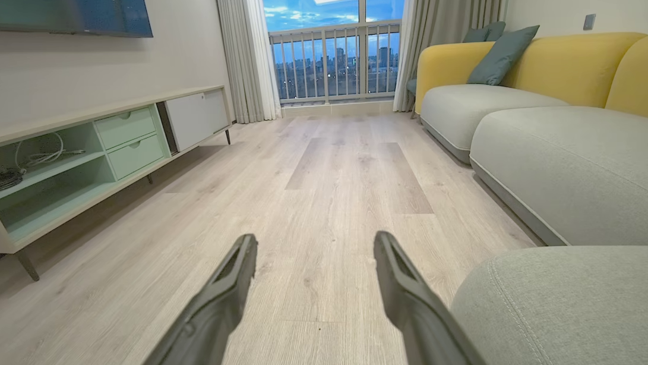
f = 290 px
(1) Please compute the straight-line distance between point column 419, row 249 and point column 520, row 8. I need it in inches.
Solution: Around 121.6 inches.
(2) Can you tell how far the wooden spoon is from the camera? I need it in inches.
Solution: I can't tell, because I don't see any wooden spoon.
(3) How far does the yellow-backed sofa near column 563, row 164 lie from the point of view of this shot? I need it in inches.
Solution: Around 35.8 inches.
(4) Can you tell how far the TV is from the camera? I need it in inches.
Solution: Around 52.8 inches.
